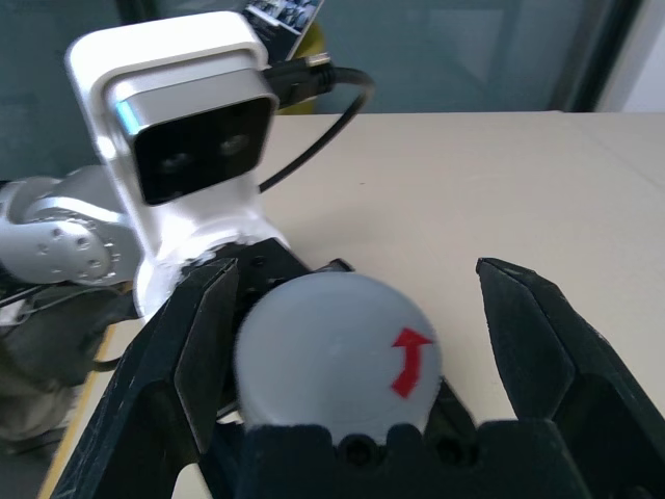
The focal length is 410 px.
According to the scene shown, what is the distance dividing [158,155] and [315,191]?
366 mm

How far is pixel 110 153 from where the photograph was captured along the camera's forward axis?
0.430ft

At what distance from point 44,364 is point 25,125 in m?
0.81

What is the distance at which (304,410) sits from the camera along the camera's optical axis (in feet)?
0.30

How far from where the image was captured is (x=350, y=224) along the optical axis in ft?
1.41

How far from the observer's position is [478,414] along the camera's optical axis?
0.859 feet

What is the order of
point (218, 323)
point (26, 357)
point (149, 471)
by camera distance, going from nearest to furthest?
point (149, 471) → point (218, 323) → point (26, 357)

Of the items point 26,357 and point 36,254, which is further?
point 26,357

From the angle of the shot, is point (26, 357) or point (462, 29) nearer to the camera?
point (26, 357)

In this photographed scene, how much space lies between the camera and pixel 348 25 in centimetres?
122.5

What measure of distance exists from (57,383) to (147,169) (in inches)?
37.60

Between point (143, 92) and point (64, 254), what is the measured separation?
0.12m

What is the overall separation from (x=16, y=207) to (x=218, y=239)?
11.8 centimetres

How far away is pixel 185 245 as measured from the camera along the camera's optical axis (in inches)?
6.51

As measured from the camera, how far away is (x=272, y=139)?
592mm

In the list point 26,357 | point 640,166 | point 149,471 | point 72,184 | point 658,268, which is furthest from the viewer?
point 26,357

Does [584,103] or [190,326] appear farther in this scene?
[584,103]

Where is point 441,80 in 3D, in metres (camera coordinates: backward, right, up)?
(-1.392, 0.393, 0.579)

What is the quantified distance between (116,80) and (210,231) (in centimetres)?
6.9

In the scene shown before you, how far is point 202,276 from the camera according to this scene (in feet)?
0.34

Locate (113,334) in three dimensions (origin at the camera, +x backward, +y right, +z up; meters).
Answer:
(-0.301, -0.158, -0.063)

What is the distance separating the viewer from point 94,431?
6.6 cm

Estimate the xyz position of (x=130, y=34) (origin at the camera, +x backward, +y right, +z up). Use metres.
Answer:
(-0.115, -0.056, 0.061)
